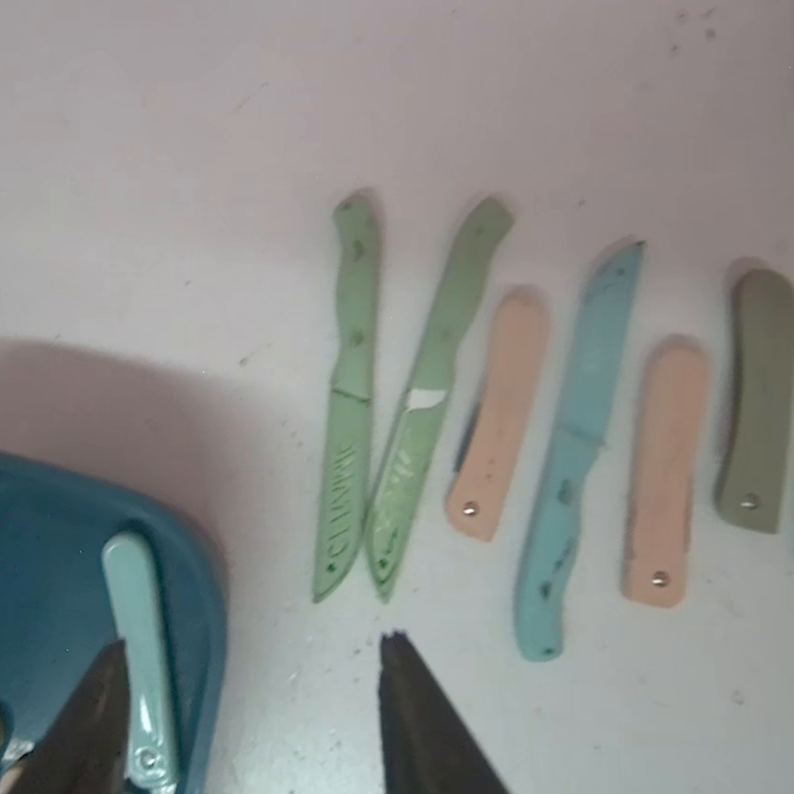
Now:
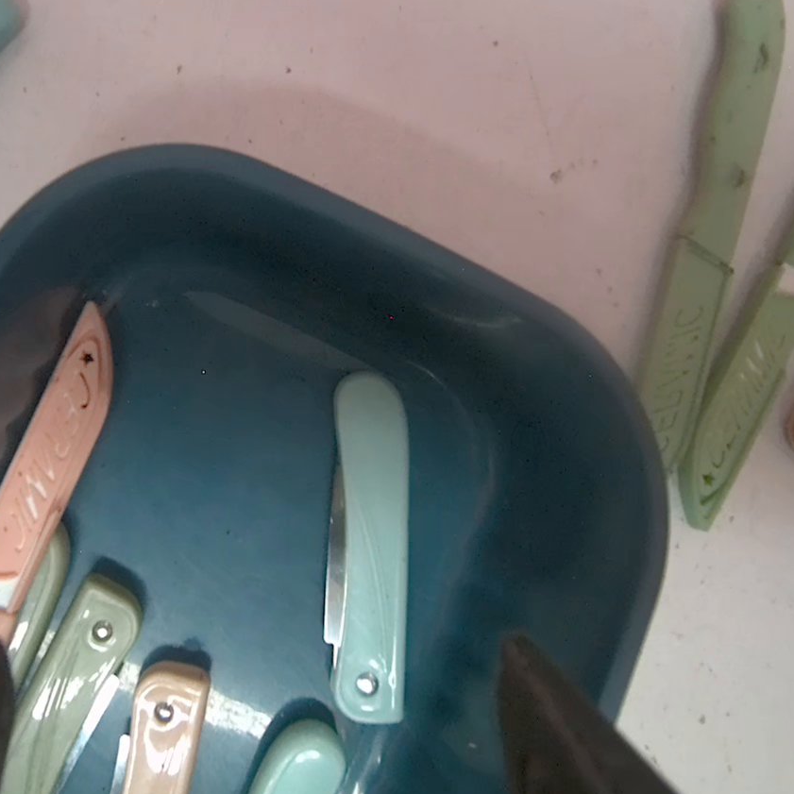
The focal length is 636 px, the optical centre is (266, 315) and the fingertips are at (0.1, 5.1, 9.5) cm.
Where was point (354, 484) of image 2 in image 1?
[120, 617]
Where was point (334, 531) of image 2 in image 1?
[112, 651]
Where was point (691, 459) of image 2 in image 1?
[368, 550]
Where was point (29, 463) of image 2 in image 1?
out of view
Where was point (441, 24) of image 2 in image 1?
[150, 279]
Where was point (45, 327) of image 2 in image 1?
out of view
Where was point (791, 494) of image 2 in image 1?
[459, 561]
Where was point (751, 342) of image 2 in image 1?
[397, 452]
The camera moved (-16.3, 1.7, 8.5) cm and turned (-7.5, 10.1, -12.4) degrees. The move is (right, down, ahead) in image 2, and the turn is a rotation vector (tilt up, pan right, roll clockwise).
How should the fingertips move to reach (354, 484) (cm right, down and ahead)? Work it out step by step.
In image 1: (120, 617)
Lens distortion: small
With the camera's turn undone = (120, 617) rotated by (7.5, -10.1, 12.4) degrees = (-48, 487)
Parallax in x = -48 − 354 = -402 px
Pixels from centre = -48 − 266 = -314 px
Depth = (focal length × move right − pixels from centre × move ahead) / parallax = (636 × (-16.3) − (-314) × 8.5) / (-402) = (-10366.8 − (-2669)) / (-402) = -7697.8 / (-402) = 19.1 cm
Right of the camera ≈ 2.6 cm
Down from the camera ≈ 4.8 cm
Offset = (right, down, depth) − fingertips = (2.6, 4.8, 19.1) − (0.1, 5.1, 9.5) = (2.5, -0.3, 9.6) cm
Would the fingertips close on that exact spot? no
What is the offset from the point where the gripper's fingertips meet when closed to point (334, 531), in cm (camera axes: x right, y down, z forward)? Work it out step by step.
In image 1: (112, 651)
Lens distortion: small
With the camera's turn undone = (112, 651) rotated by (7.5, -10.1, 12.4) degrees = (-63, 518)
Parallax in x = -63 − 334 = -397 px
Pixels from centre = -63 − 266 = -329 px
Depth = (focal length × move right − pixels from centre × move ahead) / parallax = (636 × (-16.3) − (-329) × 8.5) / (-397) = (-10366.8 − (-2796.5)) / (-397) = -7570.3 / (-397) = 19.1 cm
Right of the camera ≈ 2.0 cm
Down from the camera ≈ 6.1 cm
Offset = (right, down, depth) − fingertips = (2.0, 6.1, 19.1) − (0.1, 5.1, 9.5) = (1.9, 1.0, 9.6) cm
Would the fingertips close on that exact spot? no
